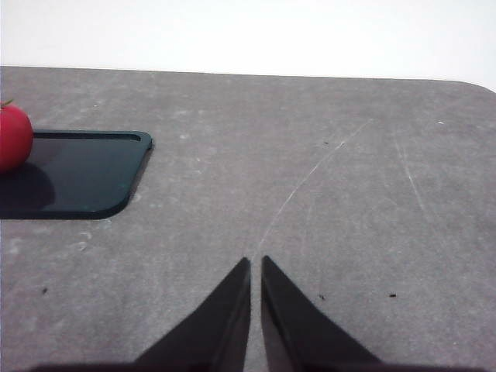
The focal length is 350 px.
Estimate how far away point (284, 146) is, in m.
0.451
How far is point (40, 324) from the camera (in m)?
0.225
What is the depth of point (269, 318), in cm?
9.8
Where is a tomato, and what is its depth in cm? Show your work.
Location: (16, 131)
Edges: (16, 107), (16, 167)
Apparent size = 167 - 107 = 60 px
Actual size: about 5.9 cm
Depth = focal length * actual size / apparent size = 350 * 5.9 / 60 = 34.4 cm
